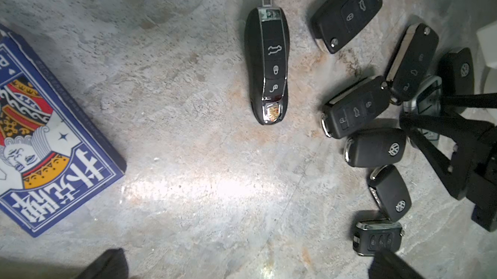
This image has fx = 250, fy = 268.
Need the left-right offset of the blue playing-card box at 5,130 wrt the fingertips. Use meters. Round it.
0.12 m left
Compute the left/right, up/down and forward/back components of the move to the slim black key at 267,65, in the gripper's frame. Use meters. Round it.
0.01 m right / 0.04 m up / 0.10 m forward
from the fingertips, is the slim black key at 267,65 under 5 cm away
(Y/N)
N
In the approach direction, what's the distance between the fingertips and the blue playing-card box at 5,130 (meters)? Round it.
0.05 m
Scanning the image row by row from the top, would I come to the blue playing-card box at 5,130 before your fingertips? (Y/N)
Y
